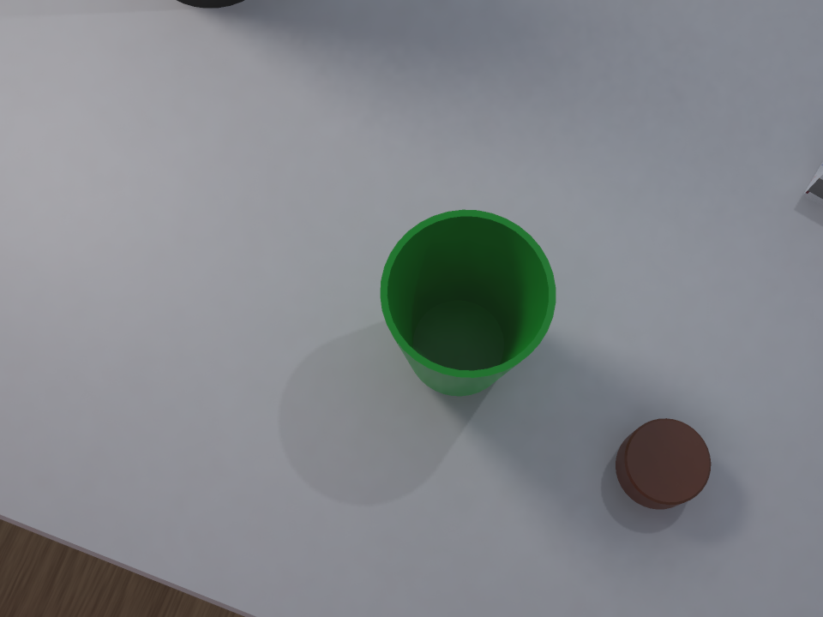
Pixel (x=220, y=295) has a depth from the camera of 525 mm.
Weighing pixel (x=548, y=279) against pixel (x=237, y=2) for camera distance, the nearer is pixel (x=548, y=279).
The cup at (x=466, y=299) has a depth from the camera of 519 mm.
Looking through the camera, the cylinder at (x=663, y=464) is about 478 mm away.
